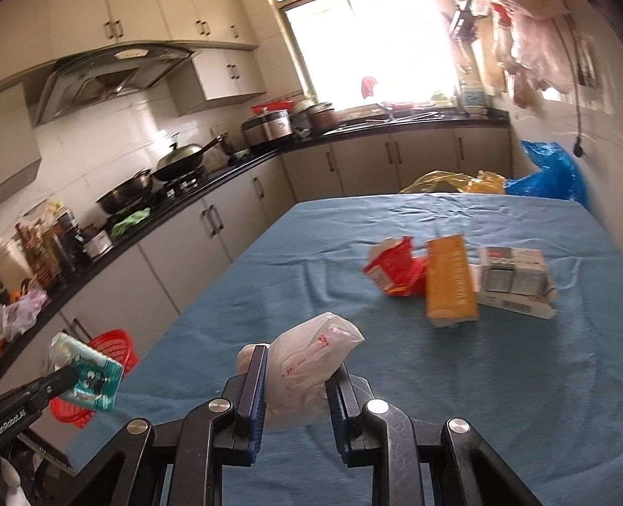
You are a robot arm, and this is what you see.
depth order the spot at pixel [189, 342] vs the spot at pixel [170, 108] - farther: spot at pixel [170, 108]
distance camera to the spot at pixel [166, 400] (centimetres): 23.0
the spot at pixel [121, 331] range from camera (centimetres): 36.5
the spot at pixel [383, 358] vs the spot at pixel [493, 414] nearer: spot at pixel [493, 414]
